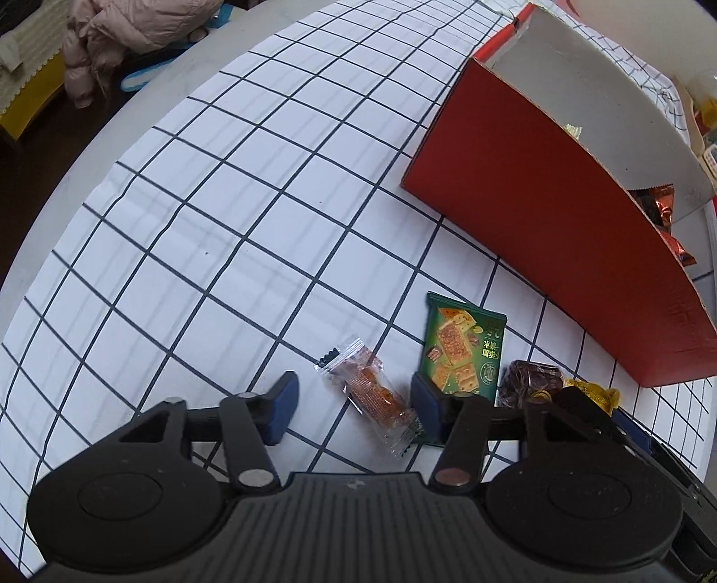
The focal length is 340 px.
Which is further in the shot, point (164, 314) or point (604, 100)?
point (604, 100)

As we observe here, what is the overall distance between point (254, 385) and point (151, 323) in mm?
67

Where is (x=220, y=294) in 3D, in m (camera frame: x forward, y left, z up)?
(0.170, 0.072, 0.002)

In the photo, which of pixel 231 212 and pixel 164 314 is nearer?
pixel 164 314

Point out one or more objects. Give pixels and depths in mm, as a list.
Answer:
- green cracker packet (461, 343): 175 mm

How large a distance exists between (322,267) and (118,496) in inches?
6.04

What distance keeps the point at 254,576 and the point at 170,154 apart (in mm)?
232

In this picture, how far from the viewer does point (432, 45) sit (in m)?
0.274

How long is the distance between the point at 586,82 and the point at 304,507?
36.9 cm

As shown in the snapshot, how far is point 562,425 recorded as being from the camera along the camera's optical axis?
2.96 inches

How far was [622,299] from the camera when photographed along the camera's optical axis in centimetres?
15.8

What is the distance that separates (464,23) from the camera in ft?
1.031

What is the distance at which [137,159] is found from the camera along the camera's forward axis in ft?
0.593

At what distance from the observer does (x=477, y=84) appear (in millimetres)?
117

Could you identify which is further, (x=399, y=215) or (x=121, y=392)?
(x=399, y=215)

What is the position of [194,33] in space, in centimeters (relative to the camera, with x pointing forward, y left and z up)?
(55.9, 39.6, 65.2)

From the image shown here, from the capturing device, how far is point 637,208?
0.351 ft

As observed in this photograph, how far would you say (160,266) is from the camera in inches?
6.57
